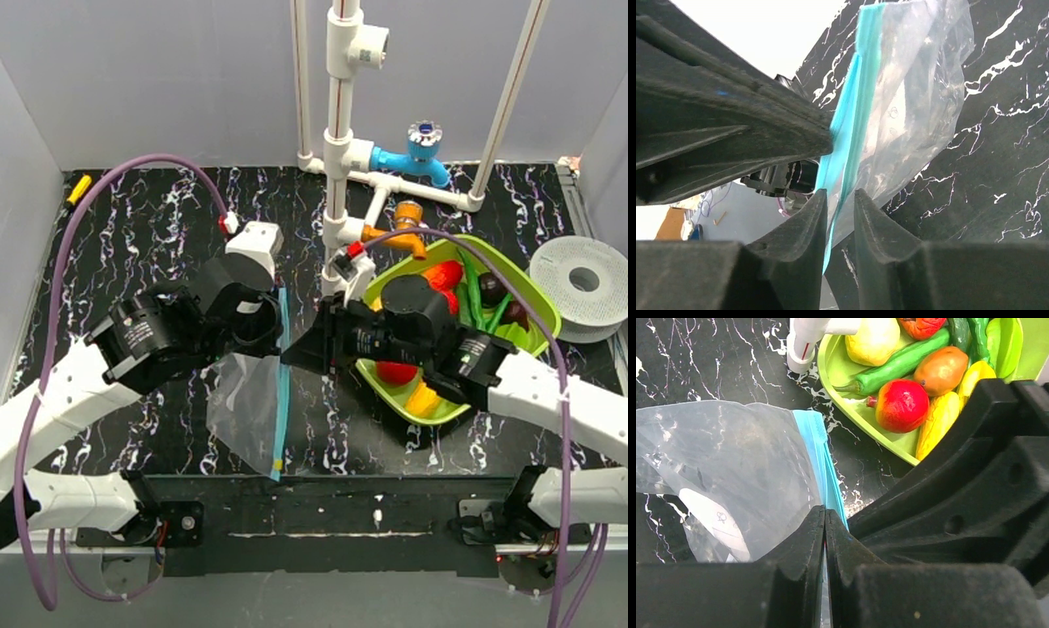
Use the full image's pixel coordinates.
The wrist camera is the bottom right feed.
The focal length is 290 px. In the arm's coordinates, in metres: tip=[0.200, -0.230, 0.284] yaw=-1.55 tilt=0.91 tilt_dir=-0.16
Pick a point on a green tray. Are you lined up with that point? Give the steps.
Green tray: at (838, 374)
Going straight down, the gripper lands at: (784, 495)
Error right in the picture: about 0.077 m
Error up in the picture: about 0.175 m
Picture right, in the arm's axes = (cos(yaw), sin(yaw)) = (cos(-1.55), sin(-1.55)) = (0.021, -1.000)
Picture up, in the arm's axes = (-sin(yaw), cos(yaw)) = (1.000, 0.021)
Move = error right * picture right + error up * picture up = 0.077 * (0.021, -1.000) + 0.175 * (1.000, 0.021) = (0.177, -0.073) m
Goal = tip + move = (0.200, -0.230) + (0.177, -0.073) = (0.377, -0.303) m
Distance to move = sqrt(0.177^2 + (-0.073)^2) = 0.191 m
Lined up (within 0.02 m)? 0.191 >= 0.02, so no
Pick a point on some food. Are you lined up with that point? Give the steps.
Food: at (903, 405)
Going straight down, the gripper lands at: (784, 495)
Error right in the picture: about 0.147 m
Error up in the picture: about 0.120 m
Picture right, in the arm's axes = (cos(yaw), sin(yaw)) = (cos(-1.55), sin(-1.55)) = (0.021, -1.000)
Picture up, in the arm's axes = (-sin(yaw), cos(yaw)) = (1.000, 0.021)
Move = error right * picture right + error up * picture up = 0.147 * (0.021, -1.000) + 0.120 * (1.000, 0.021) = (0.123, -0.144) m
Goal = tip + move = (0.200, -0.230) + (0.123, -0.144) = (0.323, -0.374) m
Distance to move = sqrt(0.123^2 + (-0.144)^2) = 0.189 m
Lined up (within 0.02 m)? 0.189 >= 0.02, so no
